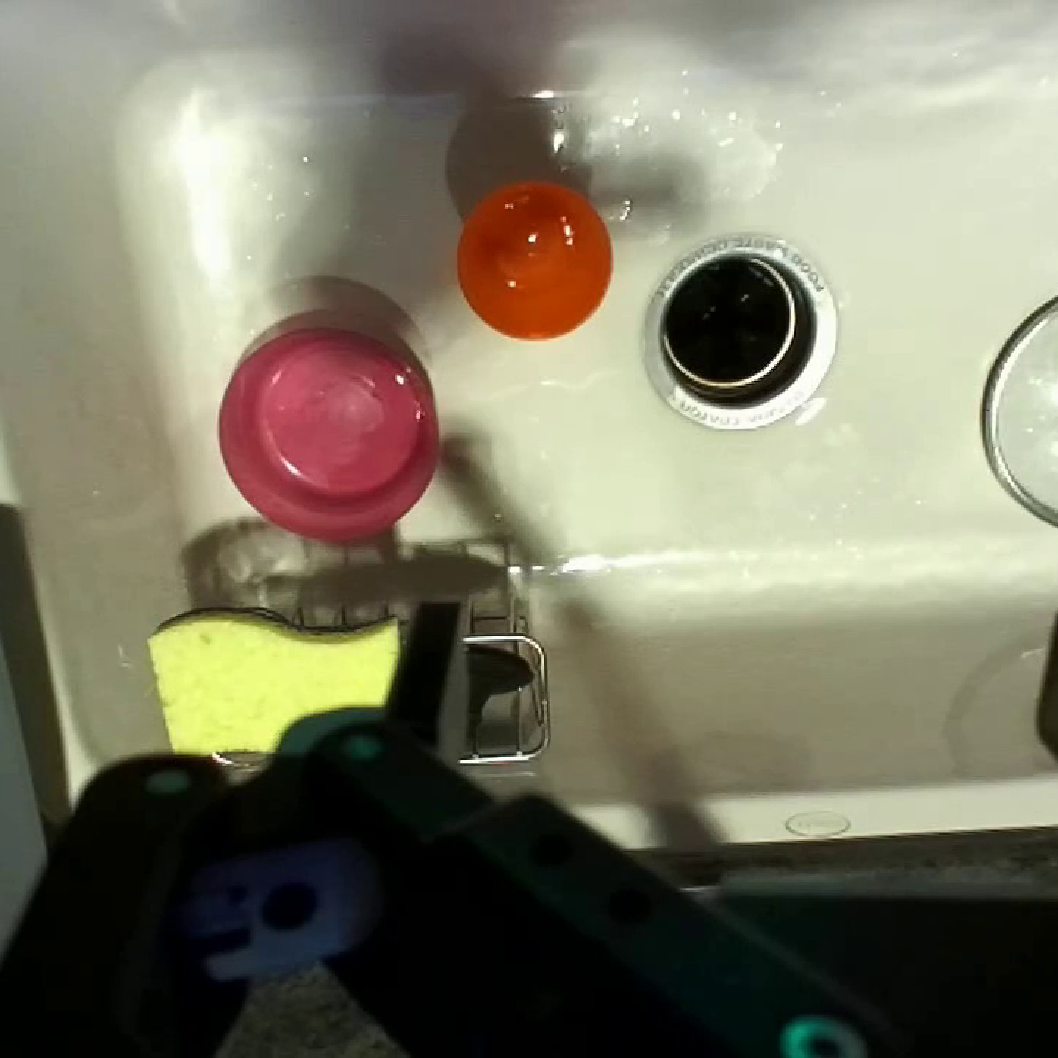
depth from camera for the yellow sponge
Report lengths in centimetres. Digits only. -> 50.2
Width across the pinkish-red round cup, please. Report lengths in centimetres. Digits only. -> 12.1
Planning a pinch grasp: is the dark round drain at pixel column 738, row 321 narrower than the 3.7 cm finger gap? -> No
